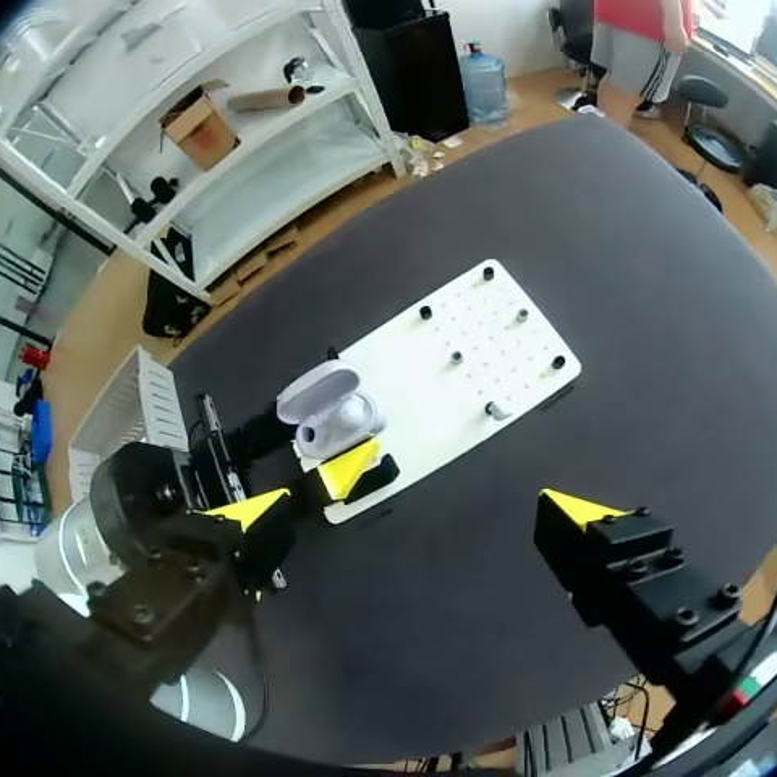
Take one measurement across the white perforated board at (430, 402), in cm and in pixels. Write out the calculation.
Physical size ≈ 15.8 cm
Opposite edges: (382, 325), (461, 453)
Size in pixels = sqrt((461 - 382)^2 + (453 - 325)^2) = 150 px
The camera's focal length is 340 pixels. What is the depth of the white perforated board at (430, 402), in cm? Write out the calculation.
Depth = focal length * physical size / size in pixels = 340 * 15.8 / 150 = 35.8 cm
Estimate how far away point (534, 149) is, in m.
0.407
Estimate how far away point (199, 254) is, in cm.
138.6
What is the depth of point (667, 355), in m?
0.300
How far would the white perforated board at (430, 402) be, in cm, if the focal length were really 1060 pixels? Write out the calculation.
Depth = focal length * physical size / size in pixels = 1060 * 15.8 / 150 = 111.7 cm
